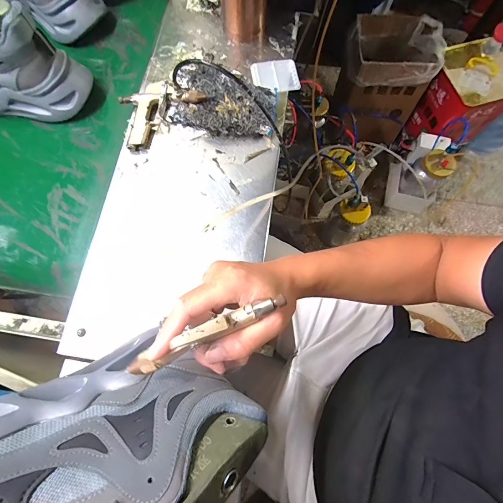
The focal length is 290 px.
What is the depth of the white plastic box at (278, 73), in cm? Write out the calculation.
Edge pixels: (251, 75), (298, 75)
Physical size ≈ 7.6 cm
Size in the image = 298 - 251 = 47 px
Depth = focal length × physical size / size in the image = 290 × 7.6 / 47 = 46.9 cm
